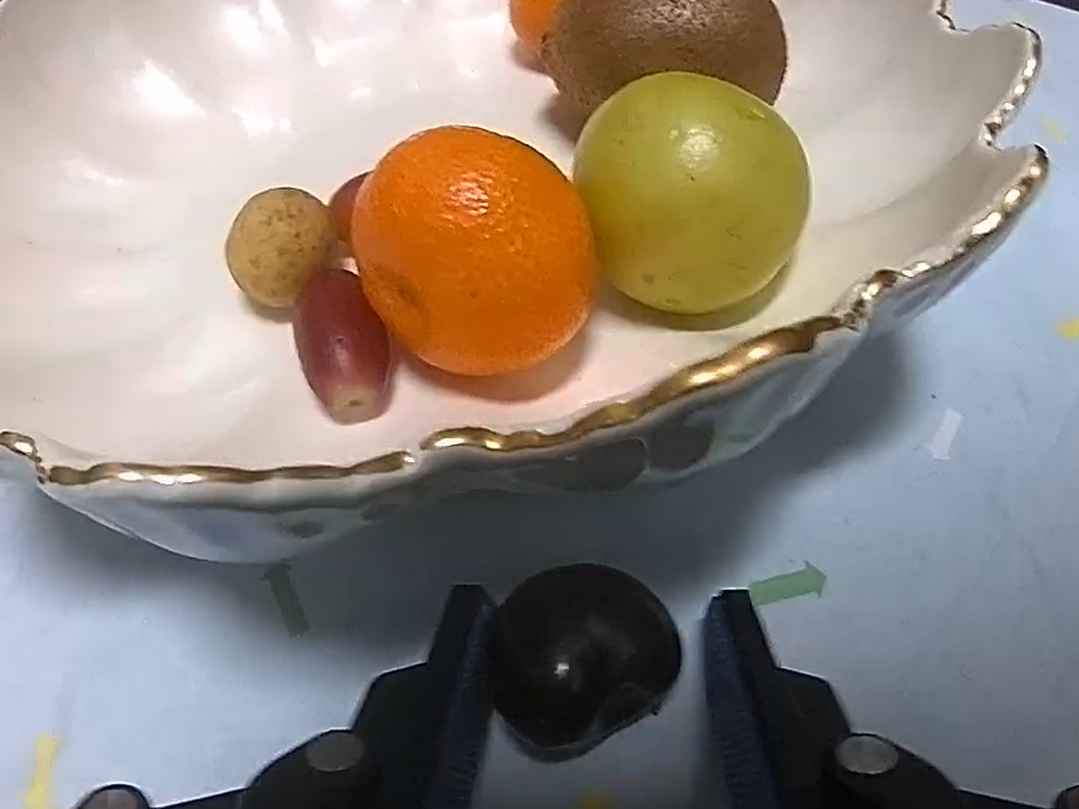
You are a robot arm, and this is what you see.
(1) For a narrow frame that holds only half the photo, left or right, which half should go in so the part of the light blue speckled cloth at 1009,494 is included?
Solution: right
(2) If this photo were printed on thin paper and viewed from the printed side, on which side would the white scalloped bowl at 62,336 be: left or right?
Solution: left
